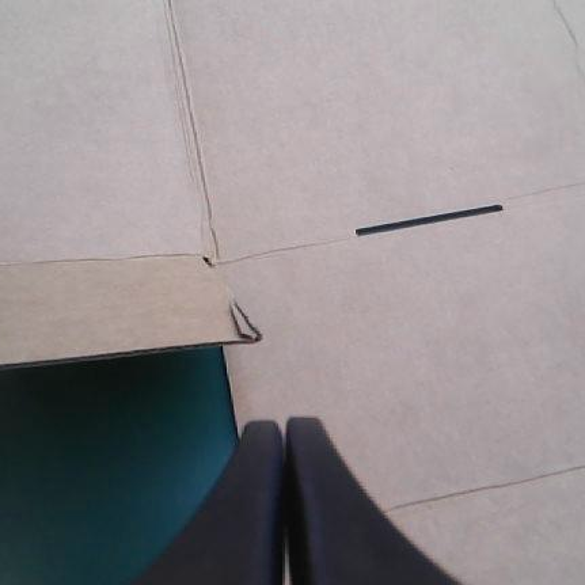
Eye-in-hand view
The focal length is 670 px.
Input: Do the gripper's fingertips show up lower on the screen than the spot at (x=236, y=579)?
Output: No.
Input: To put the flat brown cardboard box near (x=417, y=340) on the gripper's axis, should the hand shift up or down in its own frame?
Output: It's down.
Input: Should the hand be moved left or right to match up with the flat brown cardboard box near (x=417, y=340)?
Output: I'd say right.
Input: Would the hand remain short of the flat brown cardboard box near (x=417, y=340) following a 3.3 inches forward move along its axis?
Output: yes
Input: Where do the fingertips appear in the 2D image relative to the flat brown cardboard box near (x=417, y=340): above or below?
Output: In the 2D image, the fingertips are below the flat brown cardboard box near (x=417, y=340).
